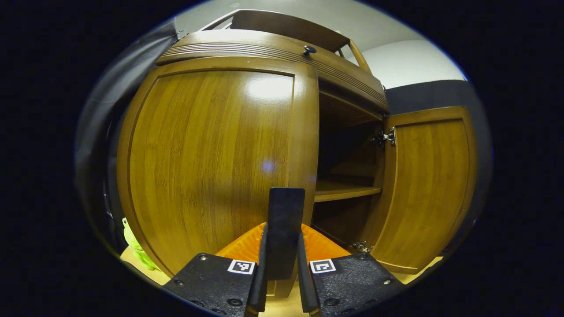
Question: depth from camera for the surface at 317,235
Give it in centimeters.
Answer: 10.3 centimeters.

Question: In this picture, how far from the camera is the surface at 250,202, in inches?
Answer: 5.6 inches.

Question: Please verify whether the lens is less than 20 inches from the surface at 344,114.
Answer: Yes.

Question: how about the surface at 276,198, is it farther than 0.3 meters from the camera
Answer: No.

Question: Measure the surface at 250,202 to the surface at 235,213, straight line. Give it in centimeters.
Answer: 2.3 centimeters.

